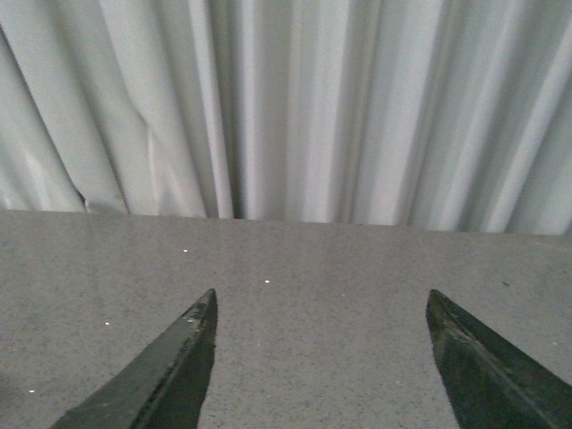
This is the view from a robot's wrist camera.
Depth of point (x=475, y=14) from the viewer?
21.2 inches
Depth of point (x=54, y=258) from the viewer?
22.4 inches
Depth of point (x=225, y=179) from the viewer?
26.0 inches
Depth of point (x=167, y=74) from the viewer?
21.8 inches
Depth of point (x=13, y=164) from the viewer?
26.0 inches
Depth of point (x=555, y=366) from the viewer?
16.7 inches
